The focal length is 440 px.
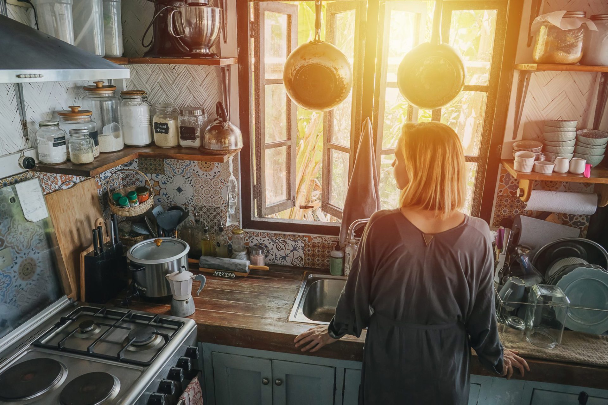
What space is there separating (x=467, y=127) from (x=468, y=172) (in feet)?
0.81

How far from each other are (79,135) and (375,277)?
1.27m

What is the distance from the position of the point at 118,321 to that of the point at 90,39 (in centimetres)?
113

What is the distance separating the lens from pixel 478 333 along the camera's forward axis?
144cm

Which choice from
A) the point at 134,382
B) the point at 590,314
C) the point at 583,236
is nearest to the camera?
the point at 134,382

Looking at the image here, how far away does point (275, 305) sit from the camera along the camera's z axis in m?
1.94

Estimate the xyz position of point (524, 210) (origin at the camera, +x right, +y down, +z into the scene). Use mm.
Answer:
(1041, 39, 2059)

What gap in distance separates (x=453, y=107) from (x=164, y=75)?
152 cm

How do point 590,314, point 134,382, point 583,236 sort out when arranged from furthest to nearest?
1. point 583,236
2. point 590,314
3. point 134,382

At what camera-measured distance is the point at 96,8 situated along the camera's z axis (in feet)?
5.66

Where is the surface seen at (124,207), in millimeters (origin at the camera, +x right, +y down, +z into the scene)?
(-809, 24, 1965)

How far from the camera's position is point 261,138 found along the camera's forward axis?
86.0 inches

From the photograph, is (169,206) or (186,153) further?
(169,206)

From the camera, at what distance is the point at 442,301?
1.37 meters

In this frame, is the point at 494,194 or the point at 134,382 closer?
the point at 134,382

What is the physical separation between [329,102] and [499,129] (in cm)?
81

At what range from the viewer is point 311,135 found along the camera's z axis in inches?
140

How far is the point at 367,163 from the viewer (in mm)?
1925

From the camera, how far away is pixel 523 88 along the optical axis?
191 cm

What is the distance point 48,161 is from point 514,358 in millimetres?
1909

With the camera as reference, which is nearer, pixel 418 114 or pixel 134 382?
pixel 134 382

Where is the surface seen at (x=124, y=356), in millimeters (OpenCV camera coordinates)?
(-644, 552, 1561)

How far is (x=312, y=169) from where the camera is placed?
12.1 ft
